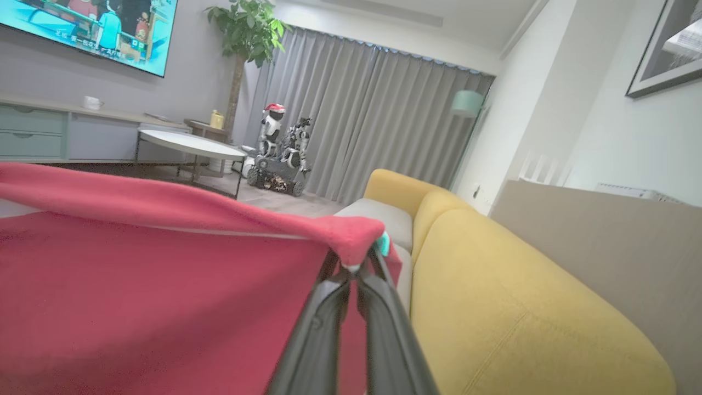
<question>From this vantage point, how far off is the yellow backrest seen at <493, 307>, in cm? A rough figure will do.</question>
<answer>From the lens, the yellow backrest seen at <493, 307> is about 45 cm away.</answer>
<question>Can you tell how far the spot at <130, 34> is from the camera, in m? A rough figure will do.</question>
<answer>The distance from the camera to the spot at <130, 34> is 2.04 m.</answer>
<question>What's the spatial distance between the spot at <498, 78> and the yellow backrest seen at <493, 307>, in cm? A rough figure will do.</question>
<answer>The segment joining the spot at <498, 78> and the yellow backrest seen at <493, 307> has a length of 327 cm.</answer>
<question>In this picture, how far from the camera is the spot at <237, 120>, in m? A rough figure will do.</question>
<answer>In this image, the depth of the spot at <237, 120> is roughly 3.53 m.</answer>
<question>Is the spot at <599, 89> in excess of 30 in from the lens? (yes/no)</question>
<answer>Yes.</answer>
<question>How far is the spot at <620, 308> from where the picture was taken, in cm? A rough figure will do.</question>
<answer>The depth of the spot at <620, 308> is 54 cm.</answer>
